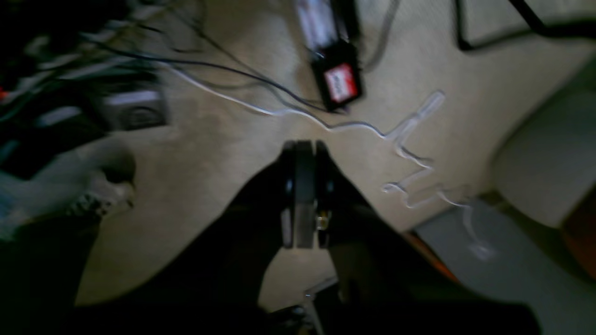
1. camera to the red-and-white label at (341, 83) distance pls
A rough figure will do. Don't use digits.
Fifty-eight centimetres
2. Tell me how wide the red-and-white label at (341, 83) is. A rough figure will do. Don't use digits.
Six centimetres
